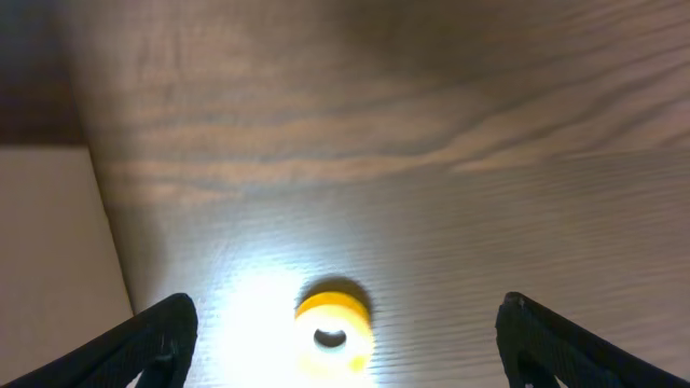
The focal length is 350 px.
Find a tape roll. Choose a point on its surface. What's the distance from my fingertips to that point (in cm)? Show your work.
Where the fingertips would meet: pixel (341, 320), depth: about 9.5 cm
Tape roll: pixel (331, 313), depth: about 22.5 cm
Ahead = object depth - fingertip depth = 22.5 - 9.5 = 13.0 cm
Right of the fingertips: about -0.6 cm
Down from the fingertips: about 4.3 cm
Distance = sqrt(ahead^2 + right^2 + down^2) = sqrt(13.0^2 + (-0.6)^2 + 4.3^2) = 13.7 cm
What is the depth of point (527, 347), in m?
0.078
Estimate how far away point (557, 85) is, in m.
0.225
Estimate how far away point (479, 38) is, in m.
0.221
